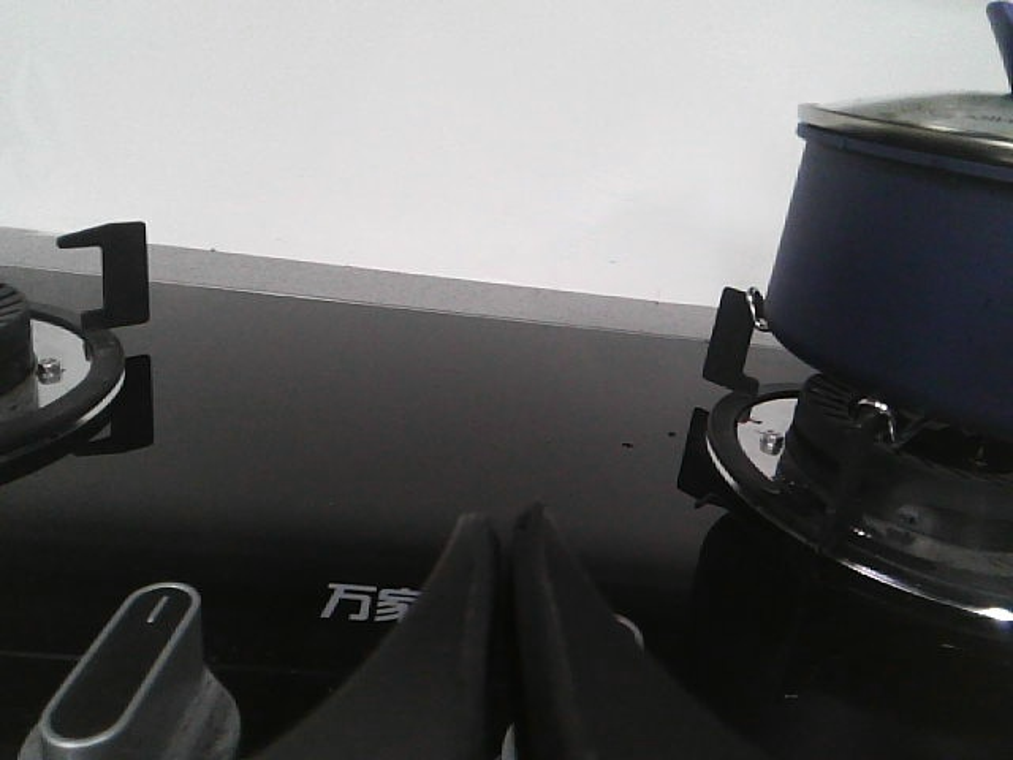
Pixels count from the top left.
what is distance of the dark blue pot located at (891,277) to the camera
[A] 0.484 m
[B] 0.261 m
[B]
